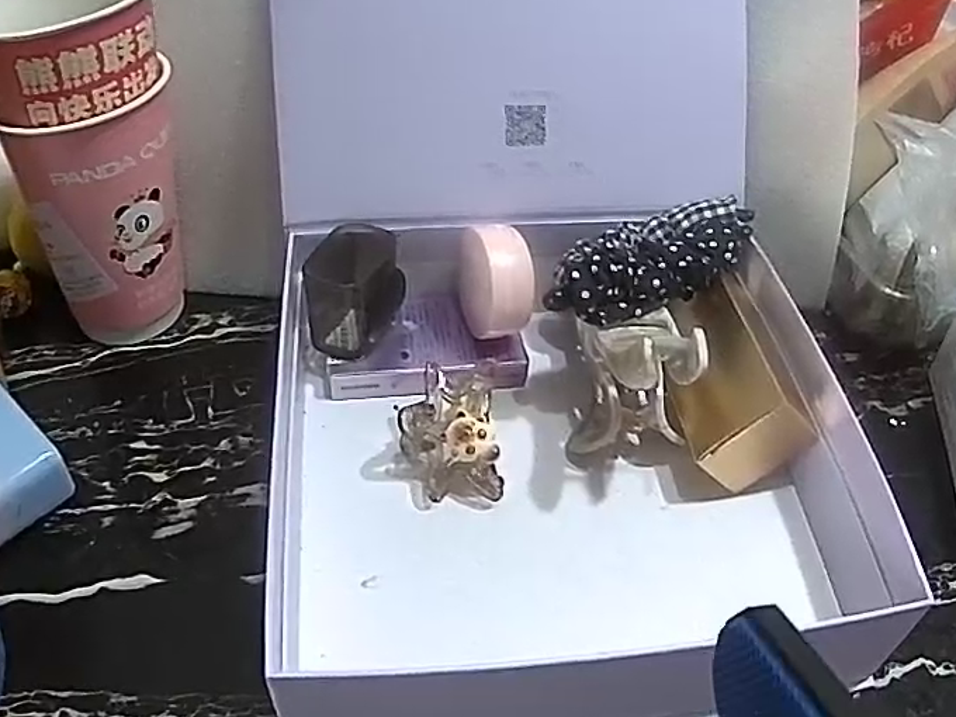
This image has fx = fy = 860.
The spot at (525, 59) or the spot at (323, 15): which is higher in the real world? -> The spot at (323, 15).
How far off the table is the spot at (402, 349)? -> 2.0 centimetres.
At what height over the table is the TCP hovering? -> 17.4 centimetres.
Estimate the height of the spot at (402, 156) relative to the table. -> 8.9 centimetres.
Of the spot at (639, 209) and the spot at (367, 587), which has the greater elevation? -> The spot at (639, 209).
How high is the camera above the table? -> 28.8 centimetres.
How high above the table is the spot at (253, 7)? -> 15.2 centimetres.
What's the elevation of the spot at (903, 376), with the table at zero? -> 0.0 centimetres.
